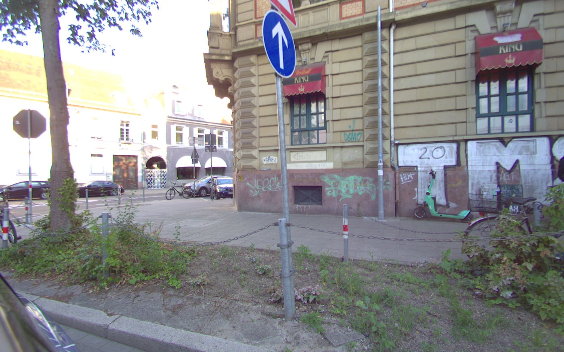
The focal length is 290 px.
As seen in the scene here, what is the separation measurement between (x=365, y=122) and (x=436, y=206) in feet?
8.88

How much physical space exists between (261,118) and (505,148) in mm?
6387

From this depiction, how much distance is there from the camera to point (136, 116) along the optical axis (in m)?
32.3

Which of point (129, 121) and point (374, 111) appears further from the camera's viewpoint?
point (129, 121)

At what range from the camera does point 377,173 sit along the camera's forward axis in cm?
774

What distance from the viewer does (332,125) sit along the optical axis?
27.3 ft

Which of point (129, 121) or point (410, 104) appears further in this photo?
point (129, 121)

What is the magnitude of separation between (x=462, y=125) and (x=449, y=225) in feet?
7.96

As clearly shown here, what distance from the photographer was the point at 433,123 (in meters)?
7.38

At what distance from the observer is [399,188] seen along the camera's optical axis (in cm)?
756

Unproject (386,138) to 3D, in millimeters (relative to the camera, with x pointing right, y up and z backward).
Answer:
(2869, 946, -7703)

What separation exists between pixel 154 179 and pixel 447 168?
3624 centimetres

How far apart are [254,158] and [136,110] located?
2834cm

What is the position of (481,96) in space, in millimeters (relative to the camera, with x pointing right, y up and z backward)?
(4911, 1850, -7052)

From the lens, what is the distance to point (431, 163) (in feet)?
24.3

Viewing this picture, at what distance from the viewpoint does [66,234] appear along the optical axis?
5180mm

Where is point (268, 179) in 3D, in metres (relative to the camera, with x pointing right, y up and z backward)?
(-0.29, -0.13, -8.97)

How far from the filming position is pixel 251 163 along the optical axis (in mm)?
9186

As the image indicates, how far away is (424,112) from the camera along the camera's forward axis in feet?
24.6

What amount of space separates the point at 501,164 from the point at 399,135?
90.5 inches

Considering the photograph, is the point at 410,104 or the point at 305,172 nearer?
the point at 410,104
